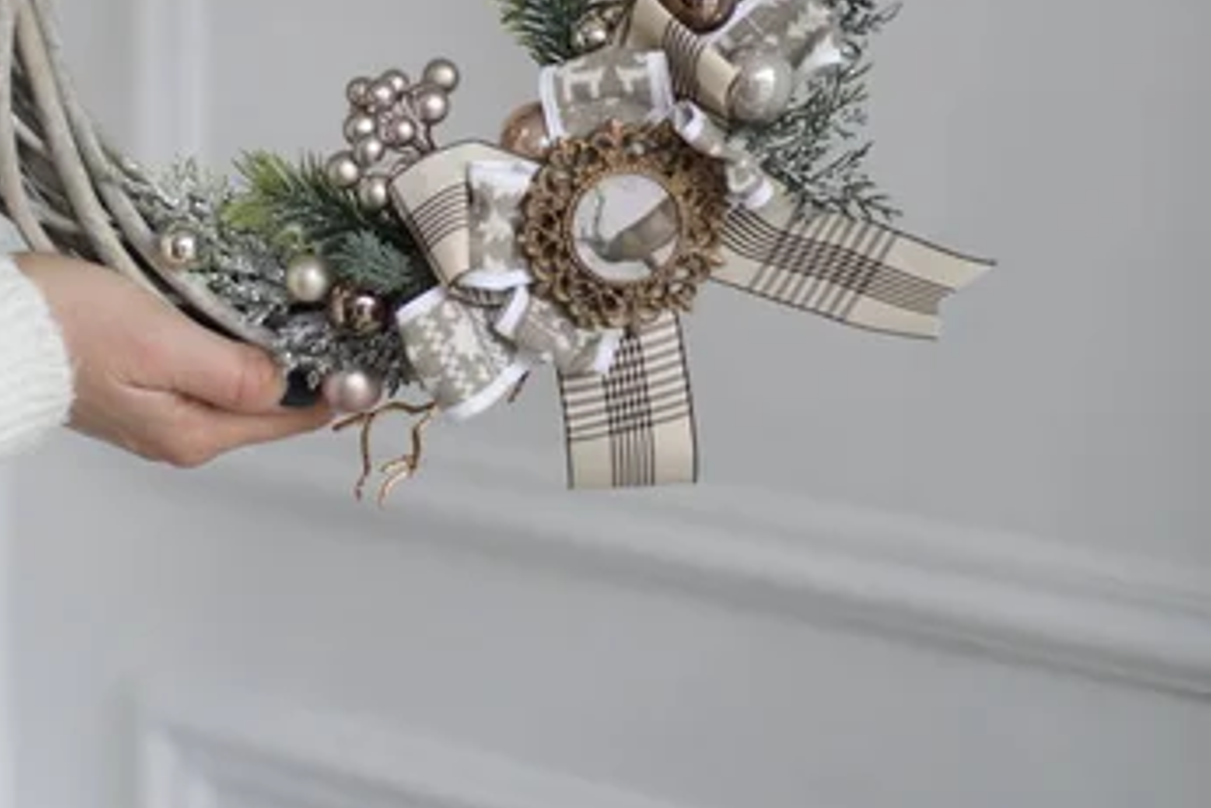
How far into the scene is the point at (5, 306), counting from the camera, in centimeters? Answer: The camera is 108 centimeters from the point at (5, 306).
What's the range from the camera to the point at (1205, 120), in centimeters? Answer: Around 125 centimeters.
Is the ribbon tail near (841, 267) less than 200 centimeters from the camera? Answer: Yep
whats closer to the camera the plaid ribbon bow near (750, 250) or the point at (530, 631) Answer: Closer: the plaid ribbon bow near (750, 250)
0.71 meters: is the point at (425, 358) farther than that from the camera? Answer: Yep
